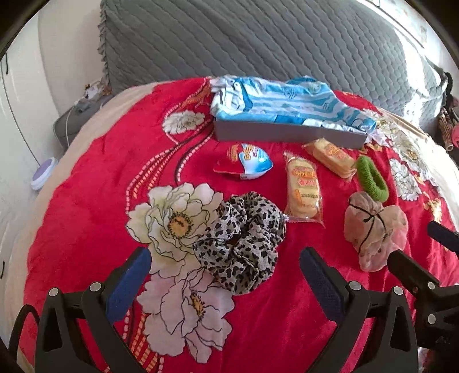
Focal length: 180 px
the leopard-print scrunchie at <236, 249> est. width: 6.6 centimetres
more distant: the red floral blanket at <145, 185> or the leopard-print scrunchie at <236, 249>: The red floral blanket
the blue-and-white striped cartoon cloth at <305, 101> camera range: 39.5 centimetres
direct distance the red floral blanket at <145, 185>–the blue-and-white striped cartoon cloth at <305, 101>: 43.5 centimetres
